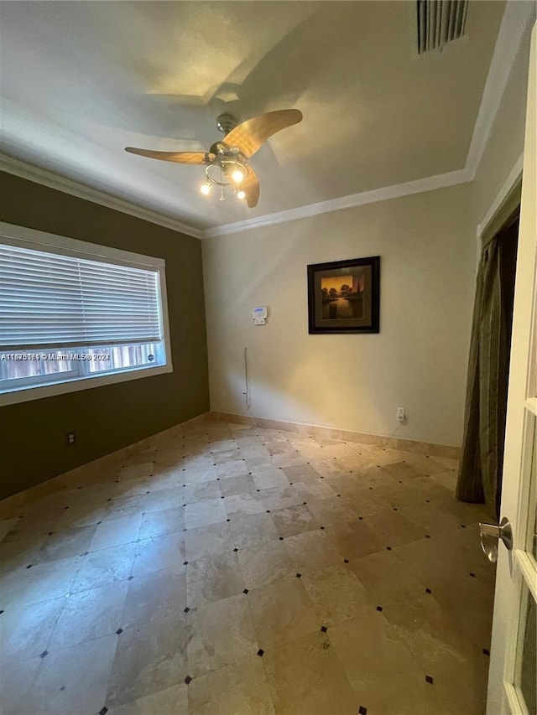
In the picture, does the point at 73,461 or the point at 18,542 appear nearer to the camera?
the point at 18,542

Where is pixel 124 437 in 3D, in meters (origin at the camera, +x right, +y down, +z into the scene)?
(-1.56, 0.86, 3.20)

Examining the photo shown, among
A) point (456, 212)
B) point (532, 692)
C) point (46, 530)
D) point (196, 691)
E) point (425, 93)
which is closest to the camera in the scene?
point (532, 692)

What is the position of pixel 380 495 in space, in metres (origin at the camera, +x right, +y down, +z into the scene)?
(0.90, 1.11, 2.37)

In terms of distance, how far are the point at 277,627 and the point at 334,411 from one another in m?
2.33

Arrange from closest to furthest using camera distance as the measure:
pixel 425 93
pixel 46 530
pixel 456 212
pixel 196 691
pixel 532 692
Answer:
pixel 532 692 → pixel 196 691 → pixel 425 93 → pixel 46 530 → pixel 456 212

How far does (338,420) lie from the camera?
3500mm

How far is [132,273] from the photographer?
3.30m

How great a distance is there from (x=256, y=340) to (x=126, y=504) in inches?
90.7

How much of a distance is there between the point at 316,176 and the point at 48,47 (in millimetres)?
1934

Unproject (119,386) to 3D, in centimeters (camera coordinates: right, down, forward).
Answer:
(-158, 31, 315)

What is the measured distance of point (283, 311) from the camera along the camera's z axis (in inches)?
145

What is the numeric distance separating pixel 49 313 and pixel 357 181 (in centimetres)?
301

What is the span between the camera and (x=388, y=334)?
3.12m

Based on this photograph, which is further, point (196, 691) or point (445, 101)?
point (445, 101)

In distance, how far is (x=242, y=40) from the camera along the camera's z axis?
134cm

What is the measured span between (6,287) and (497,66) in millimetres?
3374

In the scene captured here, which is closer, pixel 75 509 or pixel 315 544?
pixel 315 544

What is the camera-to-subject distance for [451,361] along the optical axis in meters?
2.86

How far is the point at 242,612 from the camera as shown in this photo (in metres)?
1.47

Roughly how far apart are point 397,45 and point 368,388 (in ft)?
8.75

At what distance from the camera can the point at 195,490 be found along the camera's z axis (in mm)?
2557

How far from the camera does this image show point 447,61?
1.47m
